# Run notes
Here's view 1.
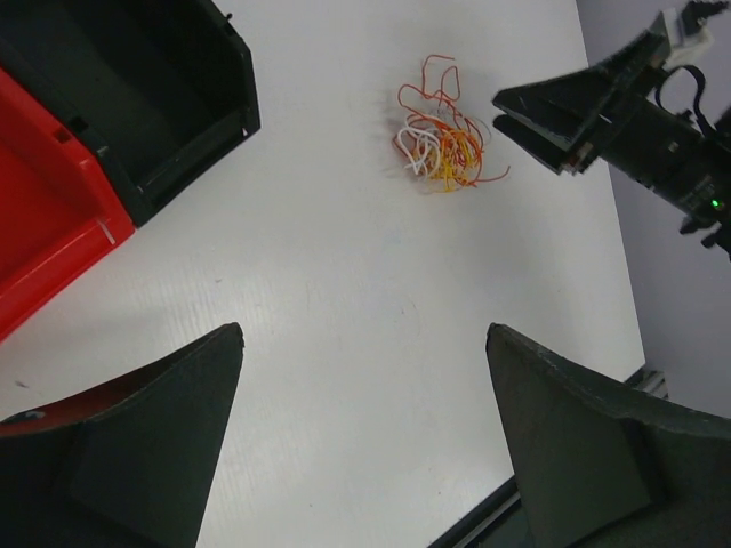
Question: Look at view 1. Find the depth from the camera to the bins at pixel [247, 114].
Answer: About 314 millimeters

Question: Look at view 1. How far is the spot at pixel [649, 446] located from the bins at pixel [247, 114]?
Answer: About 314 millimeters

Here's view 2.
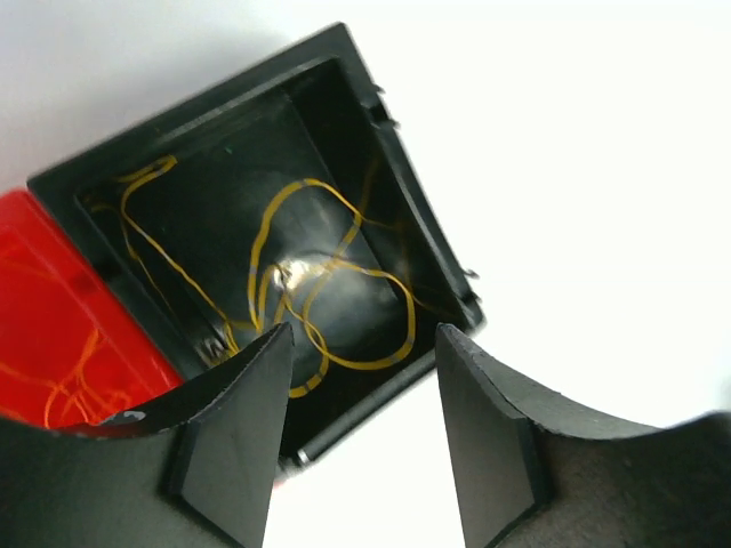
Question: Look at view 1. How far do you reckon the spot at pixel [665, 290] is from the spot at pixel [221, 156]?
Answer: About 768 millimeters

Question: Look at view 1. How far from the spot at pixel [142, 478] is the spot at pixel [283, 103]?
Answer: About 353 millimeters

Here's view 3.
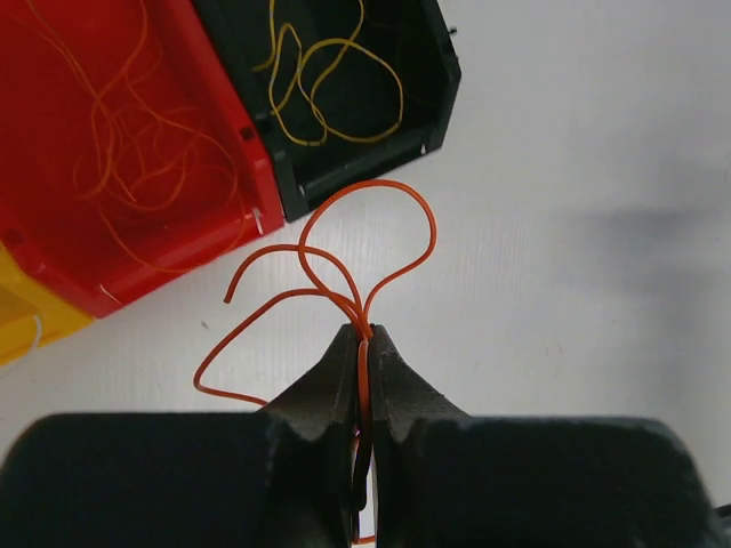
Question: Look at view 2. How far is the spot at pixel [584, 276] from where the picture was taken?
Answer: About 340 millimeters

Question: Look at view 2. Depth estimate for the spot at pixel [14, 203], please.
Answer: About 142 millimeters

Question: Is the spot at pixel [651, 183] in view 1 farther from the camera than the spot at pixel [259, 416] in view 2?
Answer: Yes

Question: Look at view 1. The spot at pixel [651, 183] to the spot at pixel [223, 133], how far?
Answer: About 344 millimeters

